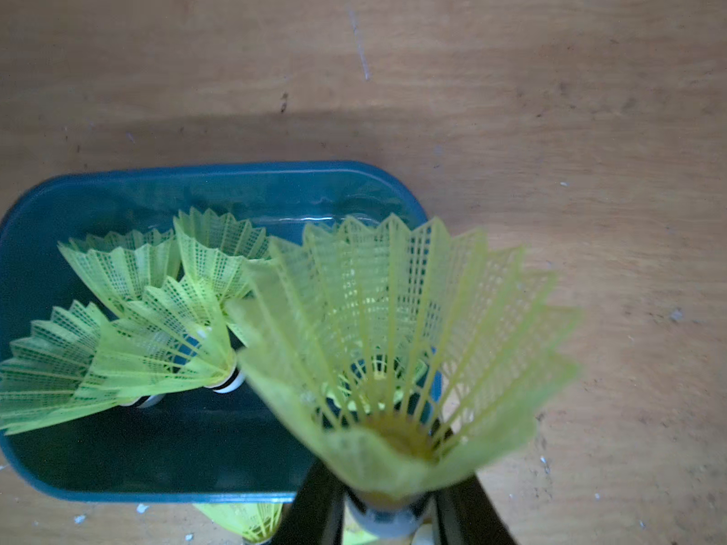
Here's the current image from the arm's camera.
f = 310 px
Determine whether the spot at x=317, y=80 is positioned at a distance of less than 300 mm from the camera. Yep
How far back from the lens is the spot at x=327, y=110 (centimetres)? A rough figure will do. Roughly 22 cm from the viewpoint.
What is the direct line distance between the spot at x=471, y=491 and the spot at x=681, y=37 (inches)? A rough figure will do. Around 12 in, point to point.
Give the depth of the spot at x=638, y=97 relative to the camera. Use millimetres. Around 207 mm.
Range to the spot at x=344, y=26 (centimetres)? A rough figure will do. Looks like 22 cm.
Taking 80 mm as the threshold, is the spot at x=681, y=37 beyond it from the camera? Yep
